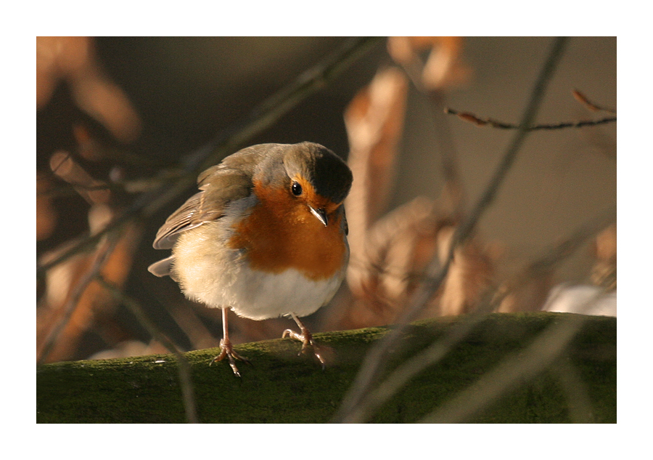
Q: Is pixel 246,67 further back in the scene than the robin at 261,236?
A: yes
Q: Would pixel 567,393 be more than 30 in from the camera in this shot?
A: no
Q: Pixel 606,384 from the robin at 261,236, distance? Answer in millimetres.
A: 178 mm
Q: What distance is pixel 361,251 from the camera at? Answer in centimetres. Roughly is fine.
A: 48 cm
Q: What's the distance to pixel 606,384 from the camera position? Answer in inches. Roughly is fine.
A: 17 in
